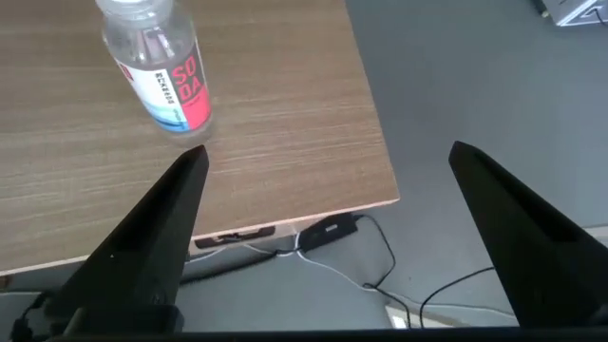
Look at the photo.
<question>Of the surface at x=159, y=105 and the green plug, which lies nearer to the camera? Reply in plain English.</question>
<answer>There isn't a green plug in this view.</answer>
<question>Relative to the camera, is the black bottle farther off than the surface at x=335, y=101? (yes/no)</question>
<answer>I don't see a black bottle.</answer>
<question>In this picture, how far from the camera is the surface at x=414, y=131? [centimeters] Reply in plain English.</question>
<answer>That's 130.1 centimetres.</answer>
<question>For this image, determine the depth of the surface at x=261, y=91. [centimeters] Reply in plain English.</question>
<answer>Somewhere near 39.1 centimetres.</answer>
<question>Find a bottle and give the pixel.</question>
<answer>x=157, y=71</answer>
